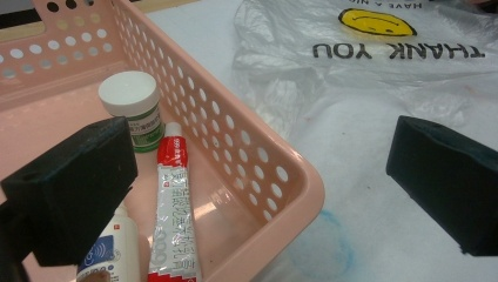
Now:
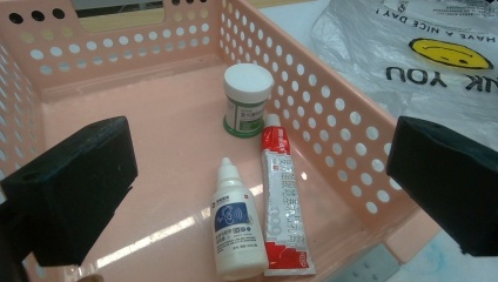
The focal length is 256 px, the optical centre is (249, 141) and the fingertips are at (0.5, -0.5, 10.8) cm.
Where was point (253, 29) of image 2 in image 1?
[139, 32]
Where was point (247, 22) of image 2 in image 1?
[133, 25]
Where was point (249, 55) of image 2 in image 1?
[145, 60]
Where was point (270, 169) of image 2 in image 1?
[161, 187]
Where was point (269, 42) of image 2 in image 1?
[153, 45]
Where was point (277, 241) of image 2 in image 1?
[161, 271]
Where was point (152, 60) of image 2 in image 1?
[44, 76]
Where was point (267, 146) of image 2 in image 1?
[161, 160]
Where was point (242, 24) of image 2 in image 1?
[131, 27]
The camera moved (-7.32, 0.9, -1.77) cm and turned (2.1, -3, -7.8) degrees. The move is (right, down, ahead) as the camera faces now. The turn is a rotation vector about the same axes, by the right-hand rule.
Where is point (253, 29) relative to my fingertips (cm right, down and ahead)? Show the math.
Same point in image 1: (139, 32)
Lens distortion: small
Corrected for the turn = (139, 32) rotated by (-2.1, 3, 7.8) degrees = (171, 32)
Shift in x = 171 - 253 = -82 px
Pixels from centre = 171 - 249 = -78 px
Depth = (focal length · move right - pixels from centre · move ahead) / shift = (256 · (-7.32) - (-78) · (-1.77)) / (-82) = (-1873.92 - 138.06) / (-82) = -2011.98 / (-82) = 24.5 cm
Right of the camera = (x - centre x) · depth / focal length = (253 - 249) · 24.5 / 256 = 0.4 cm
Down from the camera = (y - centre y) · depth / focal length = (29 - 141) · 24.5 / 256 = -10.7 cm
Offset = (right, down, depth) - fingertips = (0.4, -10.7, 24.5) - (0.5, -0.5, 10.8) = (-0.1, -10.2, 13.7) cm
Between the fingers? no
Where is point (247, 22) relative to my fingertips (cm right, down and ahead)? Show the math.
Same point in image 1: (133, 25)
Lens distortion: small
Corrected for the turn = (133, 25) rotated by (-2.1, 3, 7.8) degrees = (166, 25)
Shift in x = 166 - 247 = -81 px
Pixels from centre = 166 - 249 = -83 px
Depth = (focal length · move right - pixels from centre · move ahead) / shift = (256 · (-7.32) - (-83) · (-1.77)) / (-81) = (-1873.92 - 146.91) / (-81) = -2020.83 / (-81) = 24.9 cm
Right of the camera = (x - centre x) · depth / focal length = (247 - 249) · 24.9 / 256 = -0.2 cm
Down from the camera = (y - centre y) · depth / focal length = (22 - 141) · 24.9 / 256 = -11.6 cm
Offset = (right, down, depth) - fingertips = (-0.2, -11.6, 24.9) - (0.5, -0.5, 10.8) = (-0.7, -11.1, 14.1) cm
Between the fingers? no
